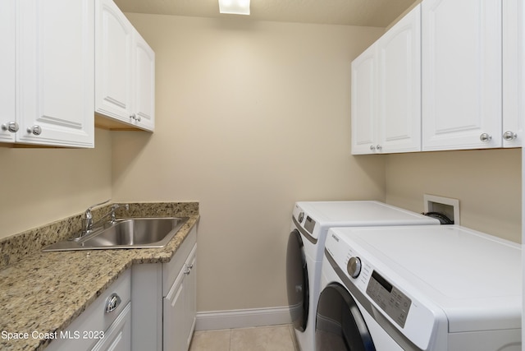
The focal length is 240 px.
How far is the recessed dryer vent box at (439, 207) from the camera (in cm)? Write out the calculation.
Edge pixels: (423, 206), (460, 212)
Physical span ≈ 22.7 cm
Span in the image = sqrt((460 - 423)^2 + (212 - 206)^2) = 37 px
Depth = focal length * physical span / span in the image = 240 * 22.7 / 37 = 147.2 cm
